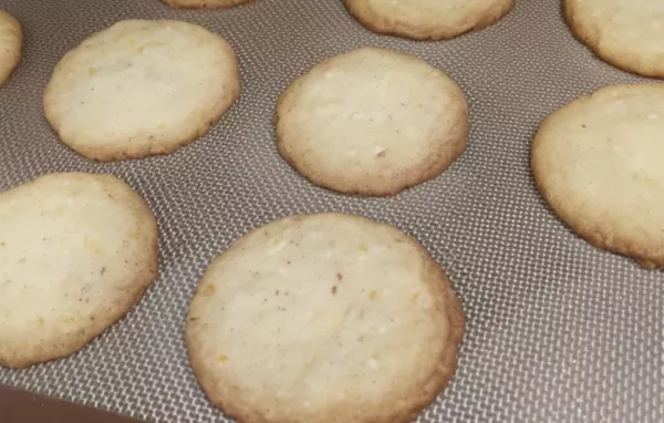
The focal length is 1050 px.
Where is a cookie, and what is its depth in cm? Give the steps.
Position in the image: (142, 89)
Edges: (47, 115), (237, 62)
Size in pixels = √((237 − 47)² + (115 − 62)²) = 197 px
Physical size ≈ 6.4 cm
Depth = focal length × physical size / size in pixels = 1050 × 6.4 / 197 = 34.1 cm
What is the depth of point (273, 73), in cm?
34.9
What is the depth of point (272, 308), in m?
0.287
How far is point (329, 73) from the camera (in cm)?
33.7
